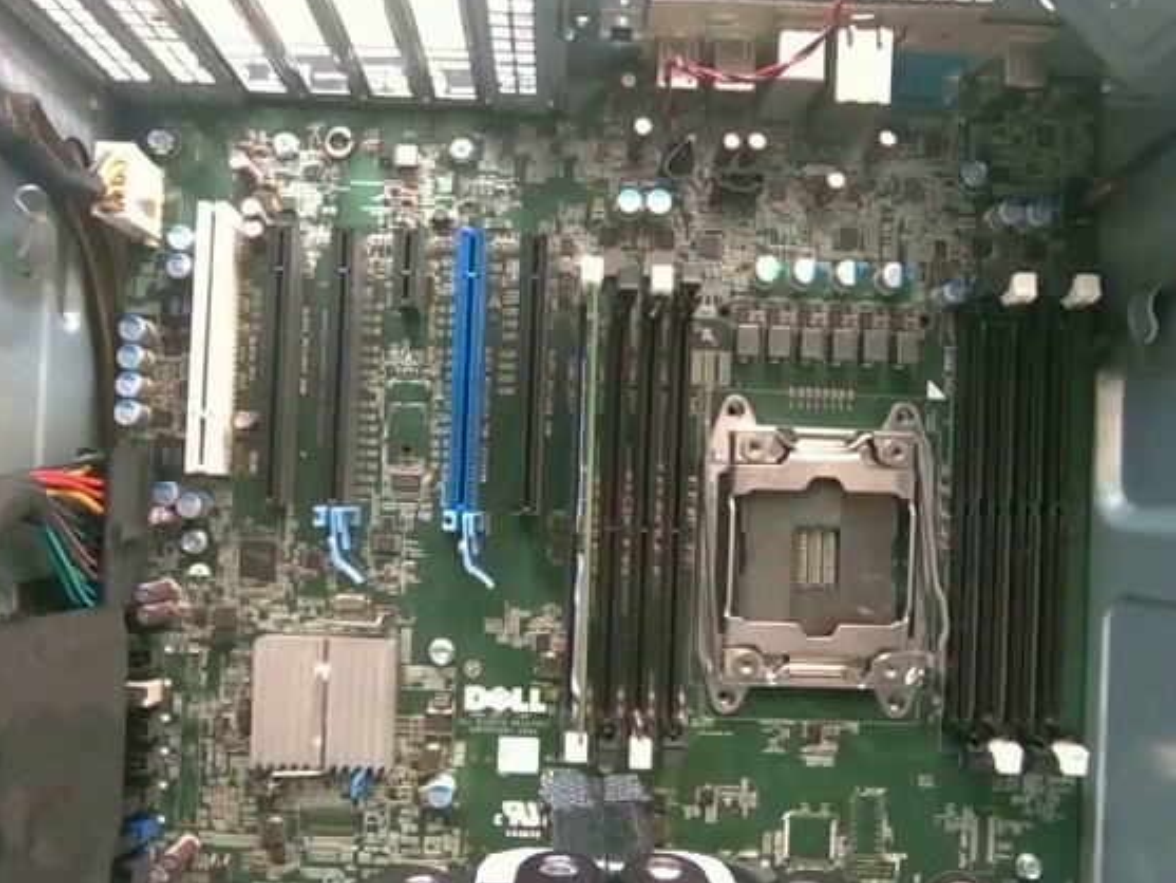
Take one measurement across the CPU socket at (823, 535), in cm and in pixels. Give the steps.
Real size ≈ 8.5 cm
Edge pixels: (820, 687), (826, 430)
Size in pixels = √((826 - 820)² + (687 - 430)²) = 257 px
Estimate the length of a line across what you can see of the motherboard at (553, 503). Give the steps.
Real size ≈ 30.9 cm
Edge pixels: (155, 495), (1086, 516)
Size in pixels = √((1086 - 155)² + (516 - 495)²) = 931 px
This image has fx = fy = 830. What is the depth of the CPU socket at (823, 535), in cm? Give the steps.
Distance = focal length × real size / size in pixels = 830 × 8.5 / 257 = 27.5 cm
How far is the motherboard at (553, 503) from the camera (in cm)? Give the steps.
Distance = focal length × real size / size in pixels = 830 × 30.9 / 931 = 27.5 cm
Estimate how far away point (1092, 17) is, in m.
0.224
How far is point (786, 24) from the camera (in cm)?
25.2
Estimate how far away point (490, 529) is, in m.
0.277
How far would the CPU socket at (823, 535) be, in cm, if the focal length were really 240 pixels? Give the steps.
Distance = focal length × real size / size in pixels = 240 × 8.5 / 257 = 7.9 cm
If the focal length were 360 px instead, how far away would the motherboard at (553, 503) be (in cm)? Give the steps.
Distance = focal length × real size / size in pixels = 360 × 30.9 / 931 = 11.9 cm
